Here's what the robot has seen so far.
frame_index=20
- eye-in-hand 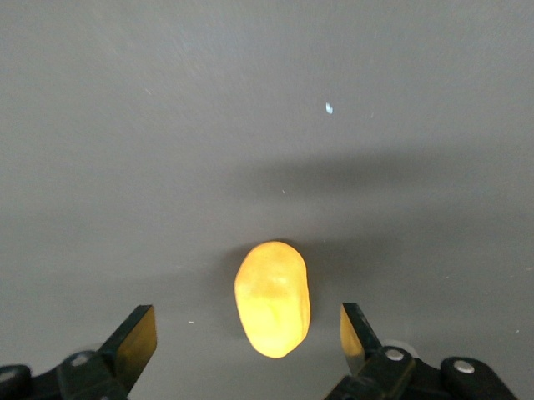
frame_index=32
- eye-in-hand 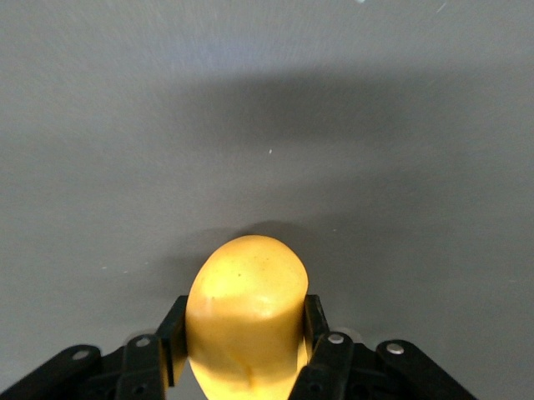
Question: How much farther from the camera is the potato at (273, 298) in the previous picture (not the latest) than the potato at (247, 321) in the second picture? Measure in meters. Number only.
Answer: 0.102

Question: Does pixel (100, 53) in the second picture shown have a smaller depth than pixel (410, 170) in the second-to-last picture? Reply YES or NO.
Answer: YES

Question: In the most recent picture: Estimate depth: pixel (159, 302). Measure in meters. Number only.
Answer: 0.191

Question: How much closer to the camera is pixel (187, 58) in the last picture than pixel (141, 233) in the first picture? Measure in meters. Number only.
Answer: 0.143

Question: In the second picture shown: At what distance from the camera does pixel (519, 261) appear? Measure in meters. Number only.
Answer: 0.185

